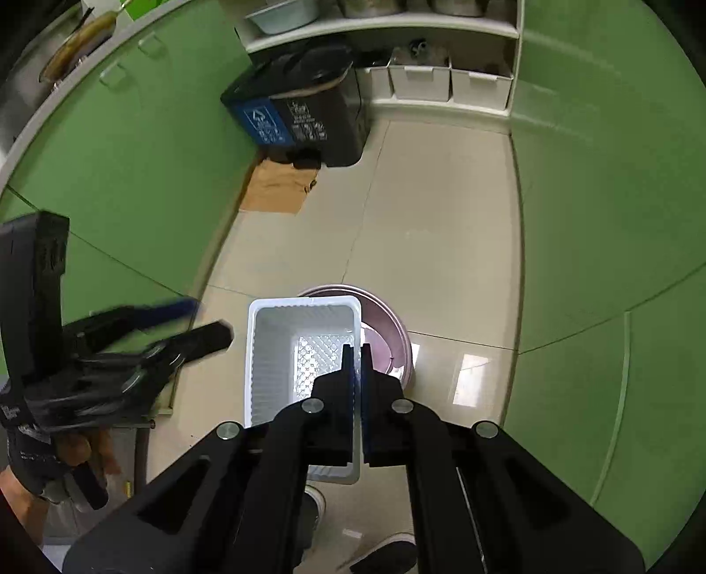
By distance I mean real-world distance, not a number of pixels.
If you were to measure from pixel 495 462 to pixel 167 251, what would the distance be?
2.749 ft

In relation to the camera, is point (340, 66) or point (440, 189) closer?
point (340, 66)

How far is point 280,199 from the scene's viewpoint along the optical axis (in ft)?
2.862

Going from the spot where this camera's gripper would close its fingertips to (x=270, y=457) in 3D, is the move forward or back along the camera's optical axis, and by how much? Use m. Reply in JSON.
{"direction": "back", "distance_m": 0.073}

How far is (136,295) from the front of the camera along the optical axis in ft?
1.842

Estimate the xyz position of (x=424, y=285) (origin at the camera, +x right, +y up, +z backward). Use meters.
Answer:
(0.177, 0.001, -0.663)

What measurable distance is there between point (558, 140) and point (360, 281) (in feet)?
1.895

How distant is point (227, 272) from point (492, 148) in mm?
993

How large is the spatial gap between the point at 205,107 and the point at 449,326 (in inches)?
37.00

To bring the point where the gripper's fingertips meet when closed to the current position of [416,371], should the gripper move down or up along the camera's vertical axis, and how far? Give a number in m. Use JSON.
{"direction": "down", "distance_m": 0.162}

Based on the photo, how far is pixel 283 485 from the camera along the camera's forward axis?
4.8 cm

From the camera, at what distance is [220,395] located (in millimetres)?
680

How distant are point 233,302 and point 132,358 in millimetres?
727

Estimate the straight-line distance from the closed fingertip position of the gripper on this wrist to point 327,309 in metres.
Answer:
0.029

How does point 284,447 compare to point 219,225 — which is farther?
point 219,225

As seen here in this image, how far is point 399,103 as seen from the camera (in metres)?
0.822

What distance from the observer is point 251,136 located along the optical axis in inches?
31.16

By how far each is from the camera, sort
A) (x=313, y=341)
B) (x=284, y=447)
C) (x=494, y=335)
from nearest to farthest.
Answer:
(x=284, y=447), (x=313, y=341), (x=494, y=335)

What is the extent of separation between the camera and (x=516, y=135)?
661mm

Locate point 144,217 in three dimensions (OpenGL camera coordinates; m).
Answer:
(-0.548, 0.180, -0.541)

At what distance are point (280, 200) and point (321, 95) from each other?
15.45 inches

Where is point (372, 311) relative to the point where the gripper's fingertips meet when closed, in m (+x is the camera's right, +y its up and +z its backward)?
(0.028, -0.003, -0.284)

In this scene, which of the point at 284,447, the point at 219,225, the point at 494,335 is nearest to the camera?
the point at 284,447

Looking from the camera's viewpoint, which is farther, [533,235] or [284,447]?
[533,235]

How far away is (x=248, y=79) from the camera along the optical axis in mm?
624

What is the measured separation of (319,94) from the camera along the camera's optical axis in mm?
583

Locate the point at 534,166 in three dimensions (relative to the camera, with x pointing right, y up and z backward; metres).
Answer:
(0.441, 0.291, -0.507)
